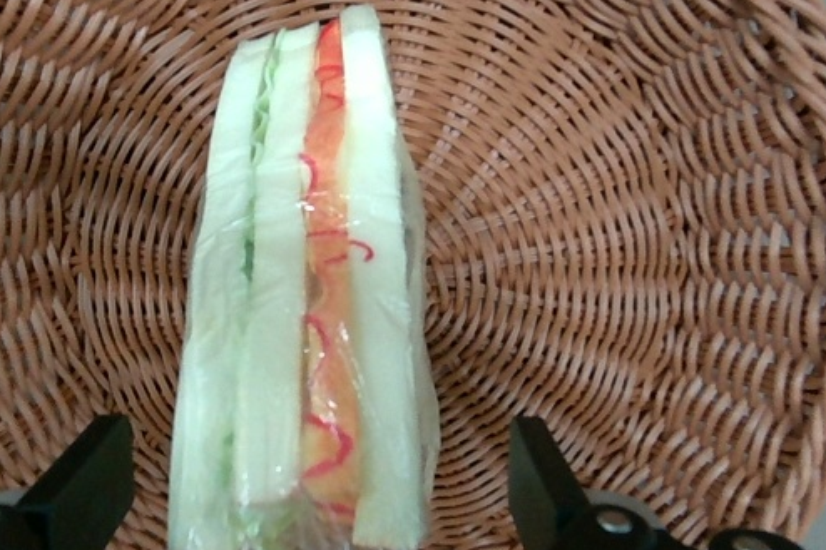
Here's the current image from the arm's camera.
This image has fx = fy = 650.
Sideways move to line up with the basket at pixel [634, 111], please. Answer in inches. Reply in plain English.
About 4.0 inches right, I think.
Along the gripper's forward direction, how far do the fingertips have left to the basket? Answer in inches. Reply in plain English.
2.7 inches along the approach axis.
How far above or below the gripper's pointing line does the basket sit in the in-hand camera? Answer in inches. Reply in plain English.
Nudge it 3.1 inches up.
